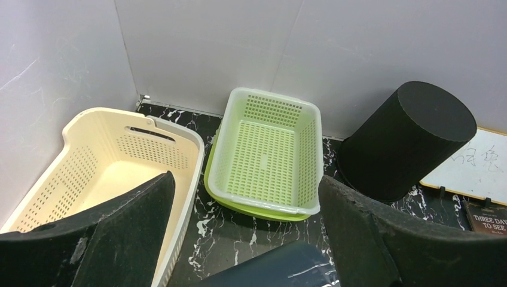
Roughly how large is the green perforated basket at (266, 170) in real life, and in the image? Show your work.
True span ≈ 26.6 cm
Edges: (217, 140), (322, 162)
Span in pixels = √((322 - 217)² + (162 - 140)²) = 107 px
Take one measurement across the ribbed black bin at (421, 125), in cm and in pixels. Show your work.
True span ≈ 19.0 cm
Edges: (376, 111), (430, 171)
Span in pixels = √((430 - 376)² + (171 - 111)²) = 81 px
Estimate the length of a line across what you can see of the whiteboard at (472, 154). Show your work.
True span ≈ 20.6 cm
Edges: (463, 194), (479, 128)
Span in pixels = √((479 - 463)² + (194 - 128)²) = 68 px
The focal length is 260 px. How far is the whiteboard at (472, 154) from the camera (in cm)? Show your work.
Distance from the camera = focal length × true span / span in pixels = 260 × 20.6 / 68 = 78.8 cm
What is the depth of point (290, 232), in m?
0.642
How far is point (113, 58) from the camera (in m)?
0.631
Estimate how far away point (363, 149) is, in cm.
68.0
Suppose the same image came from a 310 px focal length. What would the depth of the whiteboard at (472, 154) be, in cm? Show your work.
Distance from the camera = focal length × true span / span in pixels = 310 × 20.6 / 68 = 93.9 cm
